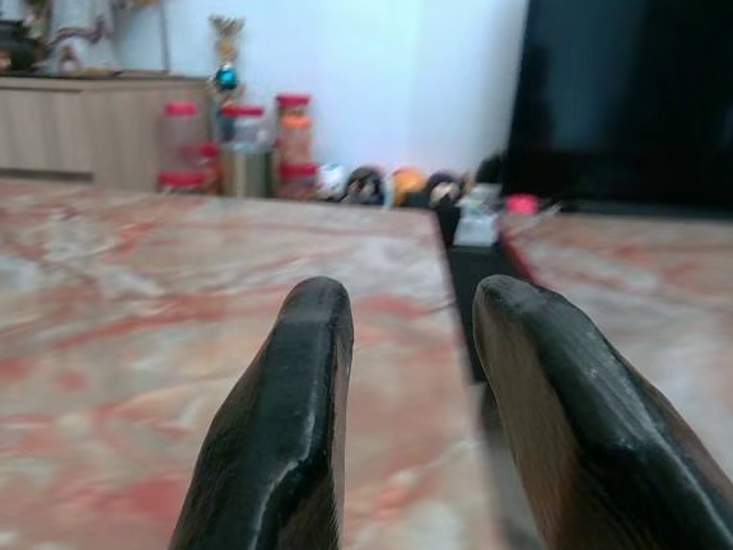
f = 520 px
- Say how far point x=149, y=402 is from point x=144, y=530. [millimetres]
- 98 millimeters
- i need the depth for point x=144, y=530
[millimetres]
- 231 millimeters
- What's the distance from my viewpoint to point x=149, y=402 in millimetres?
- 316 millimeters
